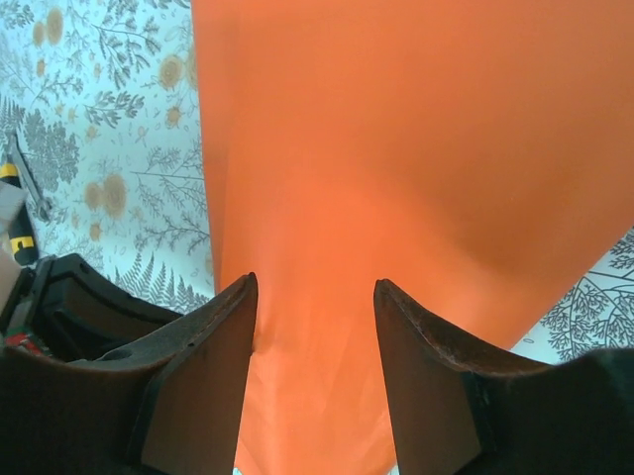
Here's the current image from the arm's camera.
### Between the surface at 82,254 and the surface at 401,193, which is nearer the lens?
The surface at 401,193 is nearer the lens.

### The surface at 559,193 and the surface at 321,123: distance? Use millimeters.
Roughly 136mm.

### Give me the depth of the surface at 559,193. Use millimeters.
178mm, roughly.

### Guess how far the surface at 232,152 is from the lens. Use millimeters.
286mm or so.

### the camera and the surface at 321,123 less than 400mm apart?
Yes

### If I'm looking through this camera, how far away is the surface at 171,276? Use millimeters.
It's 353mm away.

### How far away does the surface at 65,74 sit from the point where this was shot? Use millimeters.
Roughly 433mm.

